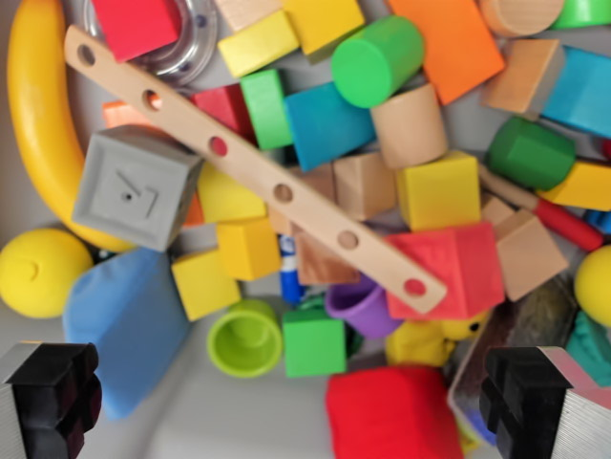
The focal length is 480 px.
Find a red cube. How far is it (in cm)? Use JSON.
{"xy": [459, 255], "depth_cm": 28.8}
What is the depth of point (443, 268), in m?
0.292
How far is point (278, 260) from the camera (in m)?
0.346
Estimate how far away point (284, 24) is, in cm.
28.0
